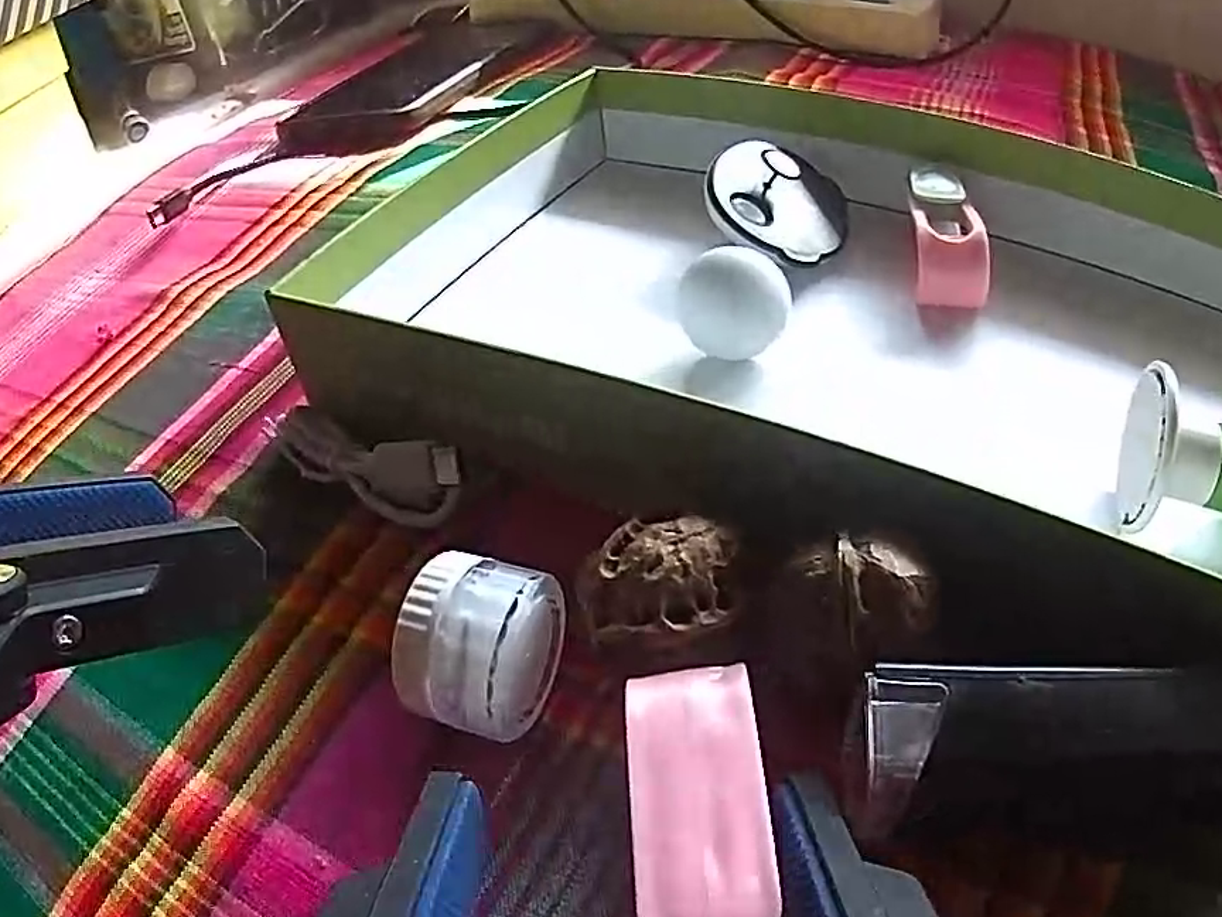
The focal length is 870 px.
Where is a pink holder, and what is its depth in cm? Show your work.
Pixel: (705, 859)
Edges: (633, 855), (774, 841)
Size in the image = sqrt((774 - 633)**2 + (855 - 841)**2) = 142 px
True size ~ 1.7 cm
Depth = focal length * true size / size in the image = 870 * 1.7 / 142 = 10.4 cm
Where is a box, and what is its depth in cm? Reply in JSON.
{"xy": [499, 310], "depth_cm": 21.8}
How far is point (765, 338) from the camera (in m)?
0.187
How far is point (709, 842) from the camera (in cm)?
10.2
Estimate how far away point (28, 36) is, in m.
0.317
